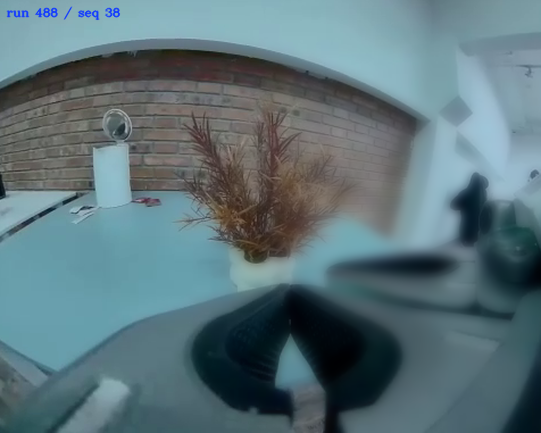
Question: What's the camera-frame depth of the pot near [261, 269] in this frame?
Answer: About 0.228 m

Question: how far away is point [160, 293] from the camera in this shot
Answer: About 0.242 m

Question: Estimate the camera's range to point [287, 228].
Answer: About 0.174 m

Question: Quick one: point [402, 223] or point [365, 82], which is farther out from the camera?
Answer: Point [402, 223]

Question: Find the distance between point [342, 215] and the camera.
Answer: About 0.668 m

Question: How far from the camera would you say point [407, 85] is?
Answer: About 0.709 m

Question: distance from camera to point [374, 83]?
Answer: About 0.668 m

